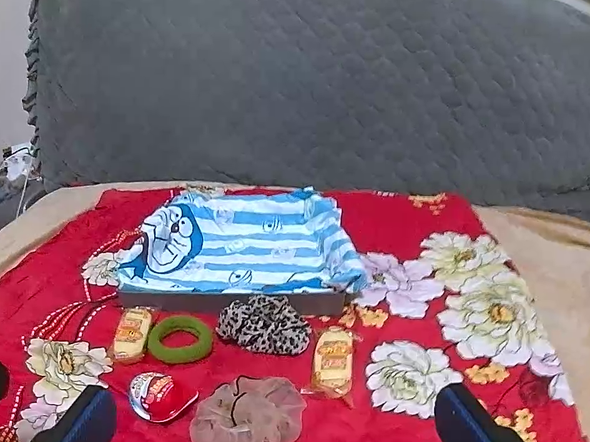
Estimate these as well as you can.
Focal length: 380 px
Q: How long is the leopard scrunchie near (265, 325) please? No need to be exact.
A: Somewhere around 105 mm.
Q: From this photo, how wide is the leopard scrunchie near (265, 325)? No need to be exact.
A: It measures about 66 mm.
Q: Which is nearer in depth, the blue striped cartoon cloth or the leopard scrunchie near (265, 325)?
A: That would be the leopard scrunchie.
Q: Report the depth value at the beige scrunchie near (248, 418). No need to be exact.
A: Somewhere near 312 mm.
